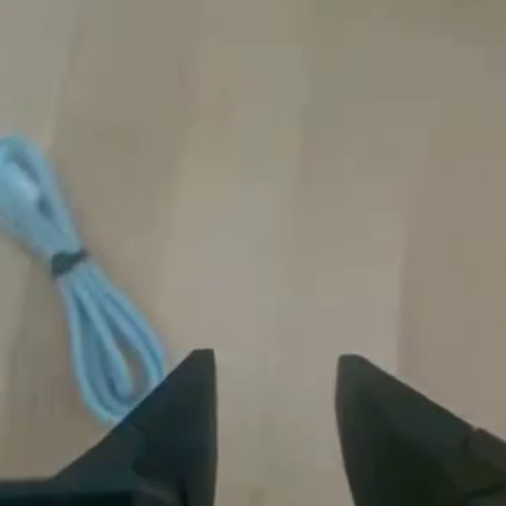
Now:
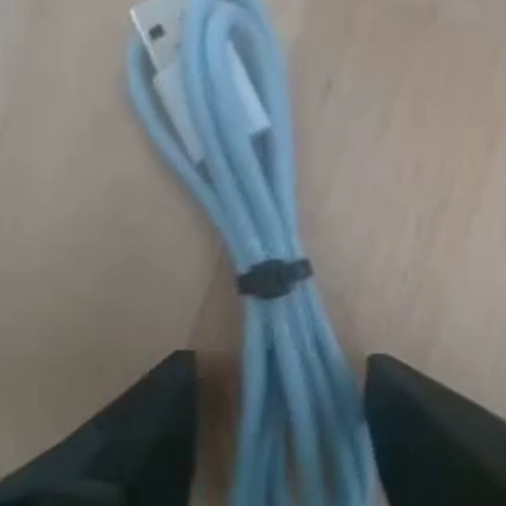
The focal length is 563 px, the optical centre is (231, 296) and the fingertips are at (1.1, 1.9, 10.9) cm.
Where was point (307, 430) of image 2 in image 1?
[104, 338]
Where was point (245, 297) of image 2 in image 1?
[56, 280]
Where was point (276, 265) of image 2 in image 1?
[65, 256]
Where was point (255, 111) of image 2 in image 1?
[37, 191]
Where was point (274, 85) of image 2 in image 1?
[43, 175]
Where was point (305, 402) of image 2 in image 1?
[104, 323]
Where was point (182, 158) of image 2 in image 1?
[7, 222]
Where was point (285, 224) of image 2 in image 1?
[65, 236]
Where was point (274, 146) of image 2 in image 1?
[52, 204]
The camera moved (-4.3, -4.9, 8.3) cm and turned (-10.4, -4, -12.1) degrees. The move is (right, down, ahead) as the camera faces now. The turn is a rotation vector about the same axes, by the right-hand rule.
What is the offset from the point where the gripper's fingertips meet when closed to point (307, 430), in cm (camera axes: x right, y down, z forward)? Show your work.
In image 1: (104, 338)
Lens distortion: small
Corrected for the turn = (104, 338) rotated by (10.4, 4, 12.1) degrees = (149, 213)
Parallax in y = 213 - 430 = -217 px
Pixels from centre = 213 - 296 = -83 px
Depth = (focal length * move down - pixels from centre * move ahead) / parallax = (563 * (-4.9) - (-83) * 8.3) / (-217) = (-2758.7 - (-688.9)) / (-217) = -2069.8 / (-217) = 9.5 cm
Right of the camera = (x - centre x) * depth / focal length = (307 - 231) * 9.5 / 563 = 1.3 cm
Down from the camera = (y - centre y) * depth / focal length = (430 - 296) * 9.5 / 563 = 2.3 cm
From the fingertips = (right, down, depth) - fingertips = (1.3, 2.3, 9.5) - (1.1, 1.9, 10.9) = (0.2, 0.4, -1.4) cm
Is that point where the fingertips would close? yes
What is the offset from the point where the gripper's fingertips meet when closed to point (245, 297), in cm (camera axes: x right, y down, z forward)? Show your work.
In image 1: (56, 280)
Lens distortion: small
Corrected for the turn = (56, 280) rotated by (10.4, 4, 12.1) degrees = (112, 145)
Parallax in y = 145 - 297 = -152 px
Pixels from centre = 145 - 296 = -151 px
Depth = (focal length * move down - pixels from centre * move ahead) / parallax = (563 * (-4.9) - (-151) * 8.3) / (-152) = (-2758.7 - (-1253.3)) / (-152) = -1505.4 / (-152) = 9.9 cm
Right of the camera = (x - centre x) * depth / focal length = (245 - 231) * 9.9 / 563 = 0.2 cm
Down from the camera = (y - centre y) * depth / focal length = (297 - 296) * 9.9 / 563 = 0.0 cm
From the fingertips = (right, down, depth) - fingertips = (0.2, 0.0, 9.9) - (1.1, 1.9, 10.9) = (-0.9, -1.9, -1.0) cm
Is that point where the fingertips would close? no
